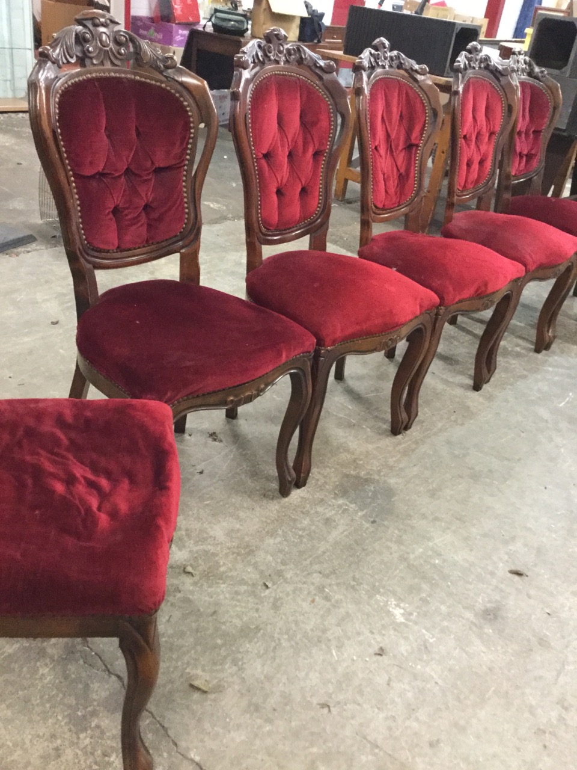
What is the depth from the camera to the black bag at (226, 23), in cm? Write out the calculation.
Edges: (208, 19), (248, 25)
Real span across the view ≈ 30.2 cm
Span in pixels = sqrt((248 - 208)^2 + (25 - 19)^2) = 40 px
Focal length ≈ 630 px
Distance = focal length * real span / span in pixels = 630 * 30.2 / 40 = 475.6 cm
